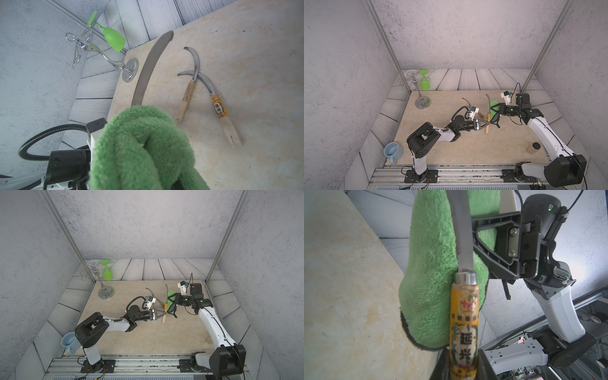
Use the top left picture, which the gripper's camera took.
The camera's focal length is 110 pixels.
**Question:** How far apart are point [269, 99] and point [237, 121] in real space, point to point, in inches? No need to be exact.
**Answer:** 3 in

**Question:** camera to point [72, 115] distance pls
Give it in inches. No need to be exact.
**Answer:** 26 in

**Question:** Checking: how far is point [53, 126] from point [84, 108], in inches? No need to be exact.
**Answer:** 7 in

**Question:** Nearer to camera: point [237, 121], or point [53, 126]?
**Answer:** Point [237, 121]

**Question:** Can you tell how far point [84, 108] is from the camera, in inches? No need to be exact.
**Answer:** 28 in

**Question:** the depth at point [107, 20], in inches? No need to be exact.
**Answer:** 23 in

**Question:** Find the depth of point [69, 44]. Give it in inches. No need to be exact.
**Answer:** 24 in

